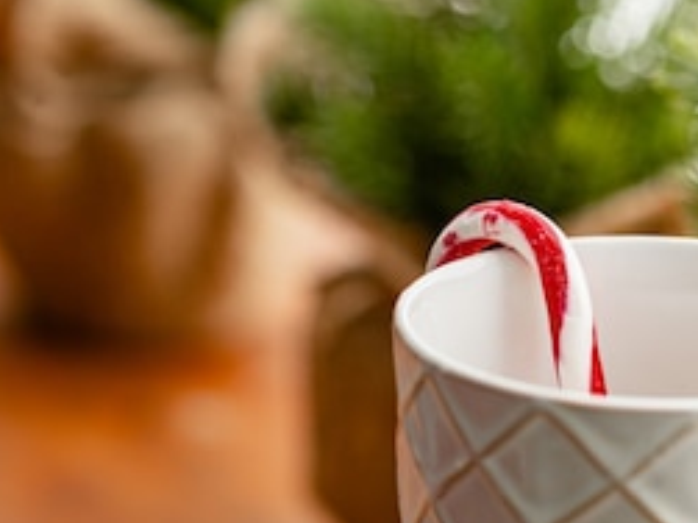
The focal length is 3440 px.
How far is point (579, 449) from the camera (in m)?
0.540
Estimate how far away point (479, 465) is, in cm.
55.1
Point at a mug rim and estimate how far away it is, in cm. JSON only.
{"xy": [643, 399], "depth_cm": 56.7}
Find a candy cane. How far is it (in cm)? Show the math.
Position in the image: (549, 271)
Endpoints: (476, 204), (604, 393)
Size in pixels = sqrt((604 - 476)**2 + (393 - 204)**2) = 228 px
Physical size ~ 3.9 cm
Depth = focal length * physical size / size in pixels = 3440 * 3.9 / 228 = 58.8 cm
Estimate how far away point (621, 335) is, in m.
0.613
